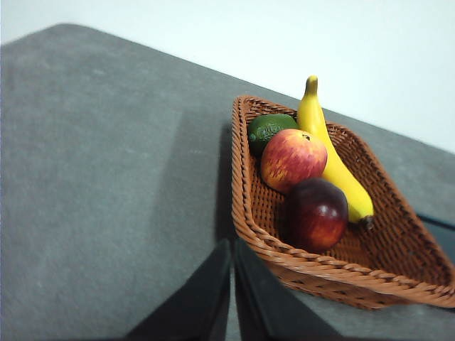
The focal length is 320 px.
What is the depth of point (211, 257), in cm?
10.5
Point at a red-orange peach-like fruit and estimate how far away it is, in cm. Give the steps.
Location: (291, 160)
Endpoints: (277, 190), (309, 135)
Apparent size = √((309 - 277)² + (190 - 135)²) = 64 px
Actual size ≈ 7.0 cm
Depth = focal length · actual size / apparent size = 320 · 7.0 / 64 = 35.0 cm
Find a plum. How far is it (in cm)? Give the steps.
Location: (318, 214)
Endpoints: (285, 215), (348, 215)
Apparent size = 348 - 285 = 63 px
Actual size ≈ 5.3 cm
Depth = focal length · actual size / apparent size = 320 · 5.3 / 63 = 26.9 cm
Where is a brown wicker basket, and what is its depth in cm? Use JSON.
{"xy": [249, 214], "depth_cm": 23.5}
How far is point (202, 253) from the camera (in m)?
0.272
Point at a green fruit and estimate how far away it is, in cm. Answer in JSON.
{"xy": [268, 131], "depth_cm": 39.0}
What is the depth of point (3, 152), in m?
0.285
